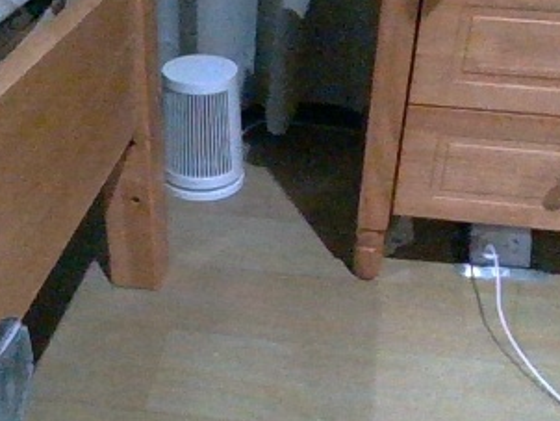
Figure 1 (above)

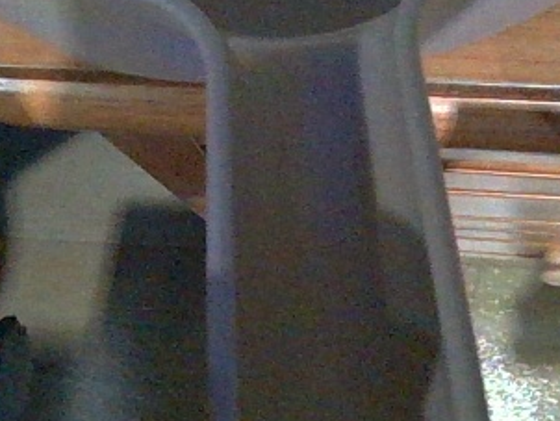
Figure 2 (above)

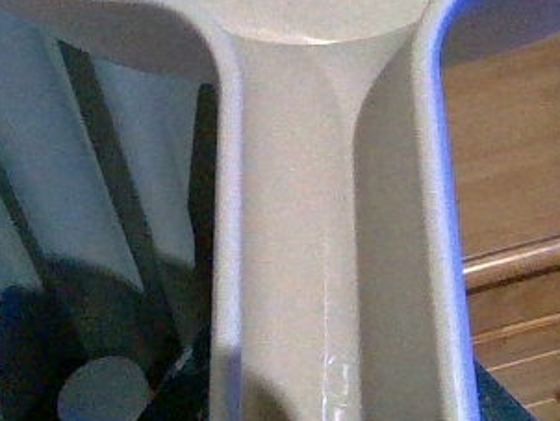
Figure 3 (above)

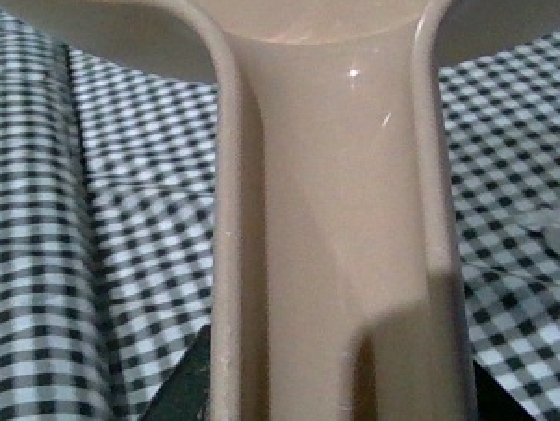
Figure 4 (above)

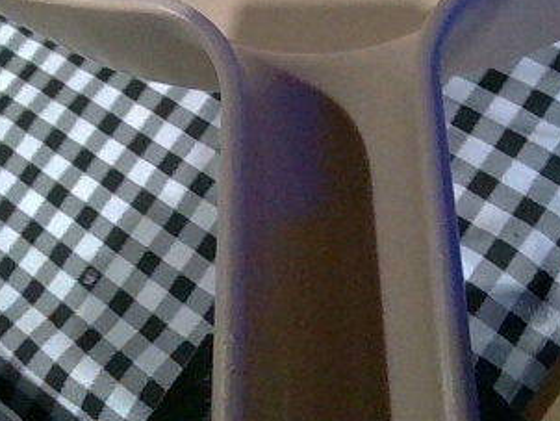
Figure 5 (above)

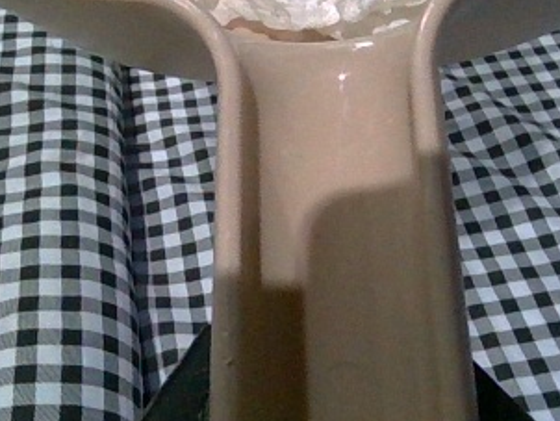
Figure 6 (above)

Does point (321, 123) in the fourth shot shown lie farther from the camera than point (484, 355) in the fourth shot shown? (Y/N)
N
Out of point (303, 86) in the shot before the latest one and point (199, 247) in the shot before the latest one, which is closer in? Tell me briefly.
Going with point (303, 86) in the shot before the latest one.
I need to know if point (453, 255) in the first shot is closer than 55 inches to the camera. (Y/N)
Y
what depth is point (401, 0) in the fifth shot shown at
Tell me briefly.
Approximately 6.6 inches.
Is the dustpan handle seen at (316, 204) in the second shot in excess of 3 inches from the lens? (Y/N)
Y
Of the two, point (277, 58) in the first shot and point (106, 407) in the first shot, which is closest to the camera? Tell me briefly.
It's point (106, 407) in the first shot.
